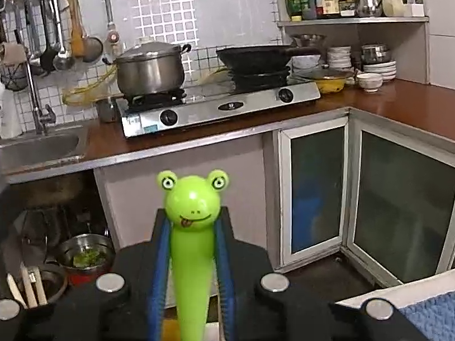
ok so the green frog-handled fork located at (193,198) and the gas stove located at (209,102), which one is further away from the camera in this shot The gas stove.
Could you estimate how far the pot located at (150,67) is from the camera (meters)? 1.15 m.
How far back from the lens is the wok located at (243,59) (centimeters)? 125 cm.
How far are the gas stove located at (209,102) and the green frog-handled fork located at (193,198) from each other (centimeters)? 101 cm.
